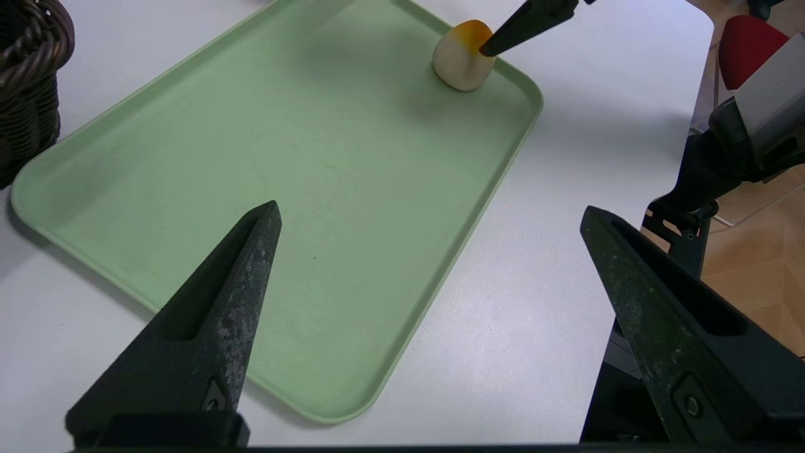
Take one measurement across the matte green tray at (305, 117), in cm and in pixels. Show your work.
Physical size ≈ 27.1 cm
Edge pixels: (164, 74), (449, 269)
Size in the image = √((449 − 164)² + (269 − 74)²) = 345 px
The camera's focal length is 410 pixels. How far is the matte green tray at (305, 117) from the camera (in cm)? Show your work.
Depth = focal length × physical size / size in the image = 410 × 27.1 / 345 = 32.2 cm
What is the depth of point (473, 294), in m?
0.310
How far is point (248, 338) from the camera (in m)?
0.093
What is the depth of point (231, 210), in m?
0.290
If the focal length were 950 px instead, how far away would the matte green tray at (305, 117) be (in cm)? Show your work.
Depth = focal length × physical size / size in the image = 950 × 27.1 / 345 = 74.6 cm
